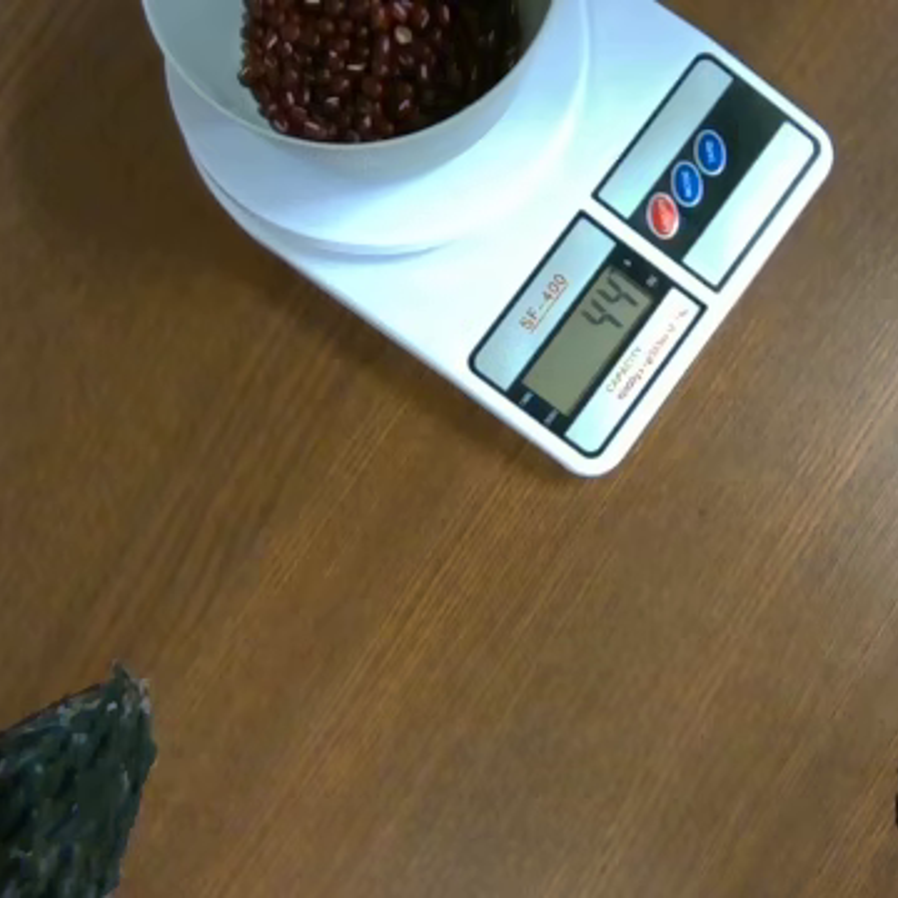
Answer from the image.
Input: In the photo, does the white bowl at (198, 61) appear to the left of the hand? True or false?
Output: True.
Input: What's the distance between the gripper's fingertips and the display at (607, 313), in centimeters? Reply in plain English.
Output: The Euclidean distance from the gripper fingertips to the display at (607, 313) is 20.5 centimeters.
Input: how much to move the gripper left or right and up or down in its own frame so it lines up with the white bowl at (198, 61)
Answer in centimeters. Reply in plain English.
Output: The alignment correction needed for the white bowl at (198, 61) in gripper coordinates is 10.1 centimeters to the left and 7.1 centimeters up.
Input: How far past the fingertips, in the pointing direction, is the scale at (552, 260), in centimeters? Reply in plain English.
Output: The remaining forward travel before the fingers are even with the scale at (552, 260) is 21.0 centimeters.
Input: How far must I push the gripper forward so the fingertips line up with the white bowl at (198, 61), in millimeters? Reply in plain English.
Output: The axial distance from the jaws to the white bowl at (198, 61) is 194 millimeters.
